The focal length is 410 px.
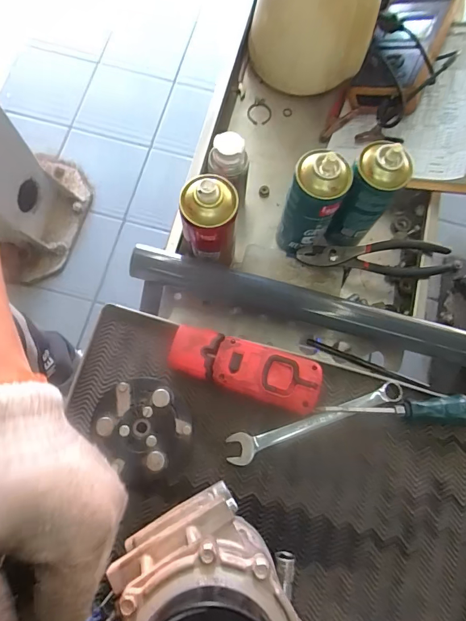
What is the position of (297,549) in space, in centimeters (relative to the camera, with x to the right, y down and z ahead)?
(6.6, 24.4, 41.6)

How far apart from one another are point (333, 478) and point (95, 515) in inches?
11.38

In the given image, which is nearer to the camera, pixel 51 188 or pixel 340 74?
pixel 340 74

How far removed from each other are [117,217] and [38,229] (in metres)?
0.257

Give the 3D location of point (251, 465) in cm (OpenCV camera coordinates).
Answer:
(2.0, 16.5, 43.4)

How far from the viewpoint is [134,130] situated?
4.865 ft

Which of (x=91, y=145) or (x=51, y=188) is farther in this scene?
(x=91, y=145)

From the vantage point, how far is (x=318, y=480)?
42.5cm

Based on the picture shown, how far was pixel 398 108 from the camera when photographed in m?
0.579

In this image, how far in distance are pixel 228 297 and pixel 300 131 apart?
1.002ft

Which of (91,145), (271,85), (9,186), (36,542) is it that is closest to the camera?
(36,542)

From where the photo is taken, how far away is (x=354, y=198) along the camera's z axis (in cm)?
48.1

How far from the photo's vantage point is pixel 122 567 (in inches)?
11.97

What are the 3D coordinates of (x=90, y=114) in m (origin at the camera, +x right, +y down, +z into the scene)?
(-0.517, -0.710, 1.476)

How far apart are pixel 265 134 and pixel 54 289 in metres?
0.932

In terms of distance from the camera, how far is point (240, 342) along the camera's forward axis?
0.440m

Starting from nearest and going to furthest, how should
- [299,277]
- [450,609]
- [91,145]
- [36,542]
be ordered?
[36,542] → [450,609] → [299,277] → [91,145]

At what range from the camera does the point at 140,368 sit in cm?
45.1

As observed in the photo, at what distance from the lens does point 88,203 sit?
138.6 cm

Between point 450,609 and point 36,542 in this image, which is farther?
point 450,609

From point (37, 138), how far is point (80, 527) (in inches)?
60.27

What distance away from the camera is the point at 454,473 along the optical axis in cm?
42.6

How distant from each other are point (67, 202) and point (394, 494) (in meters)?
1.286
